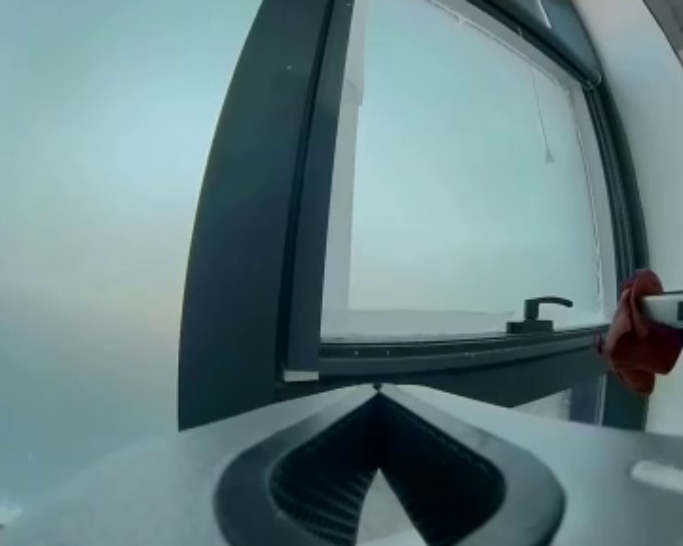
camera distance: pixel (503,129) less than pixel (129,300)?
A) No
B) Yes
A
Camera distance of pixel (291,110)?
A) 11.9 centimetres
B) 24.7 centimetres
B
how far away is pixel (253,309) from pixel (397,46)
A) 28.7 centimetres
B) 15.7 centimetres
C) 96.8 centimetres
D) 52.7 centimetres
D
